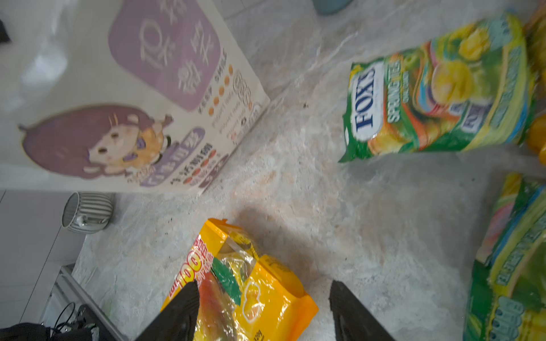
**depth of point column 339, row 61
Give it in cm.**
Somewhere near 29.3 cm.

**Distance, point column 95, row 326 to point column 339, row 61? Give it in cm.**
It comes to 65.0 cm.

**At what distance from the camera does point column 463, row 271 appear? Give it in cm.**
17.0 cm or so.

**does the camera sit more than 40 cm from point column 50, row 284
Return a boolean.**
True

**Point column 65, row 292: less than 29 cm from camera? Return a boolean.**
False

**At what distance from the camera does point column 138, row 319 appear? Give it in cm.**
Maybe 35.4 cm.

